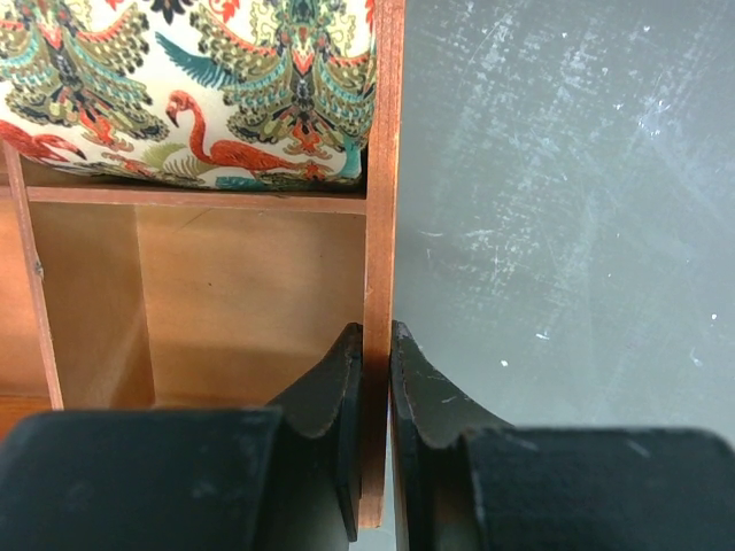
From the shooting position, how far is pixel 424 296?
0.155 meters

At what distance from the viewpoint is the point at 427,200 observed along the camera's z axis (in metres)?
0.147

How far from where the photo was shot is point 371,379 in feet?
0.369

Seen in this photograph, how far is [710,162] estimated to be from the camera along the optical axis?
138 millimetres

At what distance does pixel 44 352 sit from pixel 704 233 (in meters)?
0.197

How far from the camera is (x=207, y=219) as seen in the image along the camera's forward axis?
0.482 feet

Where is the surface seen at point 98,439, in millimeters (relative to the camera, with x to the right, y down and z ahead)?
(-21, 12, 33)

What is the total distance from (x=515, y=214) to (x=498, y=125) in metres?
0.028

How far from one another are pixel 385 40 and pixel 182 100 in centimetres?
4.0

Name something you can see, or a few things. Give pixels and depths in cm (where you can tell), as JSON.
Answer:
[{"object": "rolled tie", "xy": [206, 93]}, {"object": "wooden tray", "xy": [379, 172], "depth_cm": 9.7}]

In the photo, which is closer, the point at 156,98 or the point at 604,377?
the point at 156,98

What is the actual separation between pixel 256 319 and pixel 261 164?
7.5 centimetres

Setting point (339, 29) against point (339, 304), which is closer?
point (339, 29)

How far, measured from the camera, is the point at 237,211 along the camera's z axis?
14.6cm

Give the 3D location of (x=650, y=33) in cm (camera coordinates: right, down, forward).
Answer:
(8.1, -7.1, 13.0)

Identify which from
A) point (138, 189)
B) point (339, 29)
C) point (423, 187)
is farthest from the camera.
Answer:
point (423, 187)

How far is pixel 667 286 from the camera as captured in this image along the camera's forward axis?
149 mm

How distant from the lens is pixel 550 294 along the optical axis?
0.499 feet
